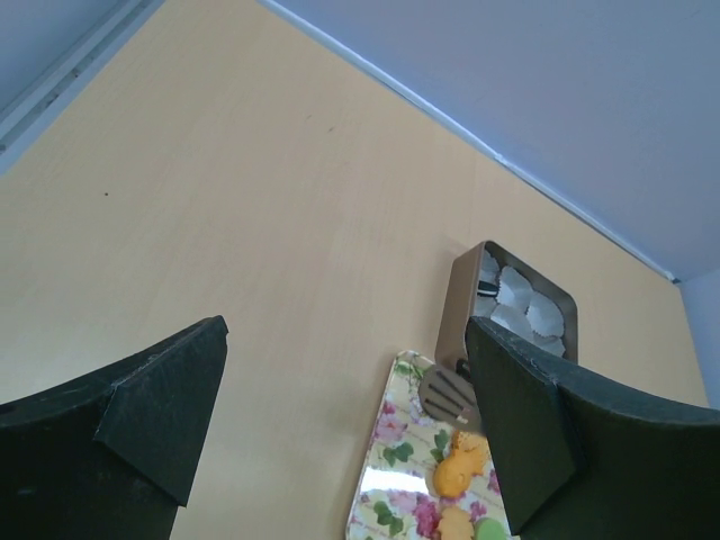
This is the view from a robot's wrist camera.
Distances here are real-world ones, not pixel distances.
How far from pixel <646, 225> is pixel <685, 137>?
7.9 inches
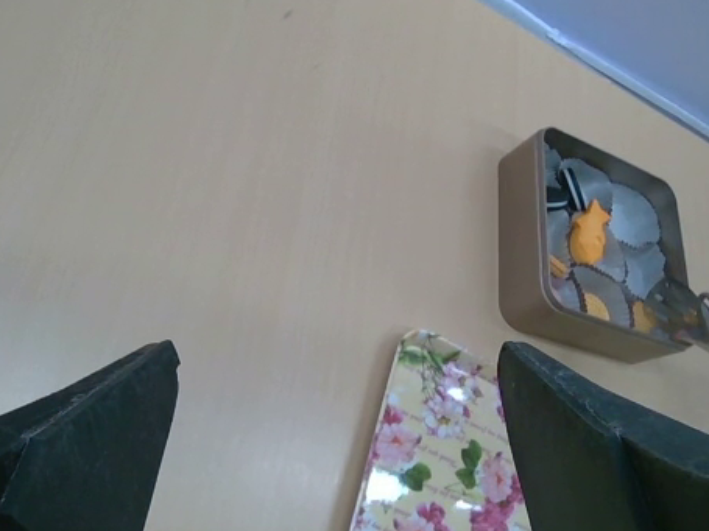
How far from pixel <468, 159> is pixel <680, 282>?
9.2 inches
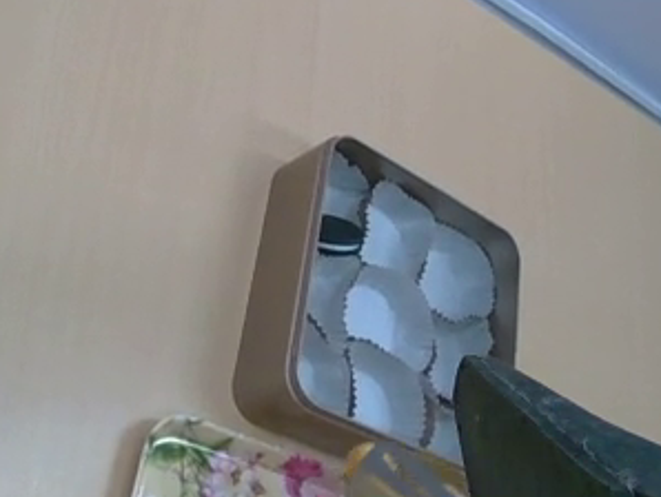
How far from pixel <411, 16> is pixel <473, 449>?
24.9 inches
